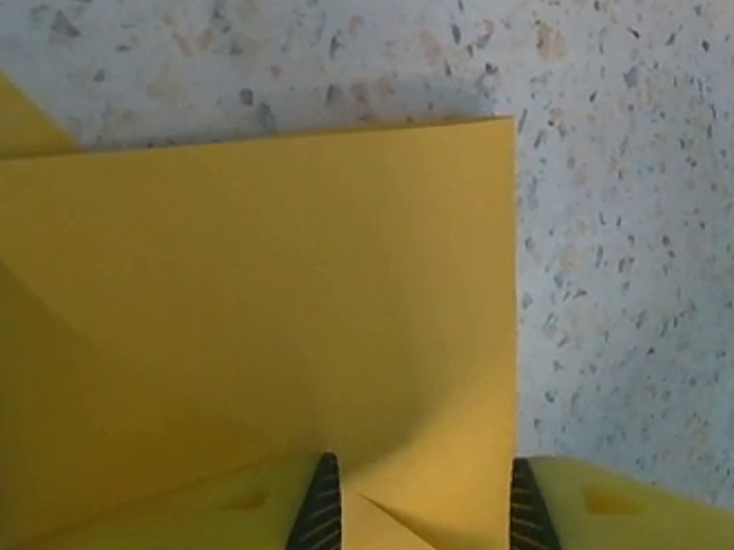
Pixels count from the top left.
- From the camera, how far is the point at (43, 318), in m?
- 0.076 m
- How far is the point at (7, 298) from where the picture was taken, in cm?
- 7.3 cm
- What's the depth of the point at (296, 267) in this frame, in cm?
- 9.3 cm
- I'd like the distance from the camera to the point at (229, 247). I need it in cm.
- 8.7 cm
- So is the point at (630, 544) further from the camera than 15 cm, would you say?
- no
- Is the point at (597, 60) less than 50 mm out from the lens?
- no
